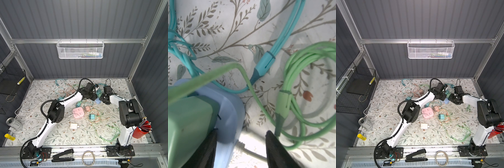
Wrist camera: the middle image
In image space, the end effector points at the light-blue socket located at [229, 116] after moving up.
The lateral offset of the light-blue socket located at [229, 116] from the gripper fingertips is one centimetre left.
